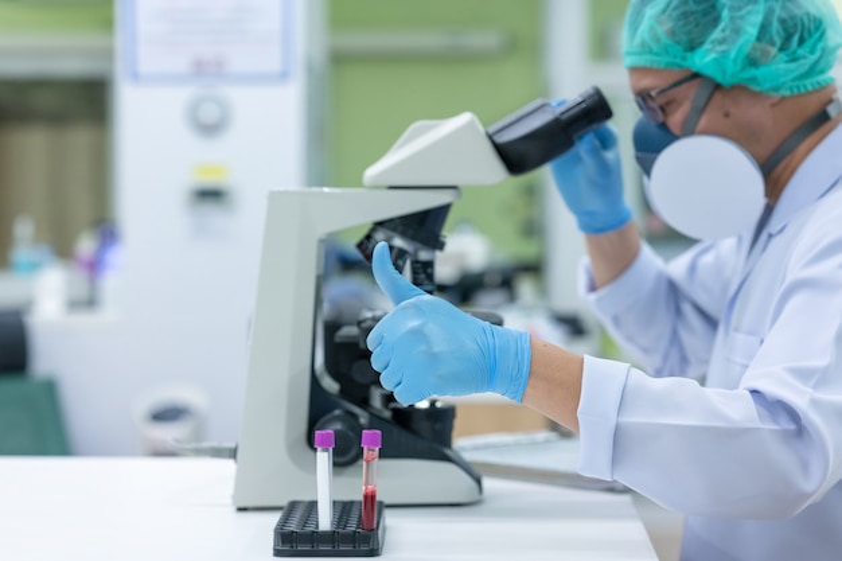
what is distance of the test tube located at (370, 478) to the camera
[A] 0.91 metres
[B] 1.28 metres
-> B
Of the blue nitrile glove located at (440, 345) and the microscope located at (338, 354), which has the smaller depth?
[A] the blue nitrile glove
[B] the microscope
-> A
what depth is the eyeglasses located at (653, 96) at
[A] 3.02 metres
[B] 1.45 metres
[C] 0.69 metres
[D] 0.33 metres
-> B
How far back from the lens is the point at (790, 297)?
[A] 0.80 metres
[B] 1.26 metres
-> B
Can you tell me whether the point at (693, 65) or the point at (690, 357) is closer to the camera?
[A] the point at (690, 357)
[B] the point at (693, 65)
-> B
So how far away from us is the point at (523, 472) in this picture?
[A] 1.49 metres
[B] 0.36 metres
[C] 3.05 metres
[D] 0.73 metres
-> A
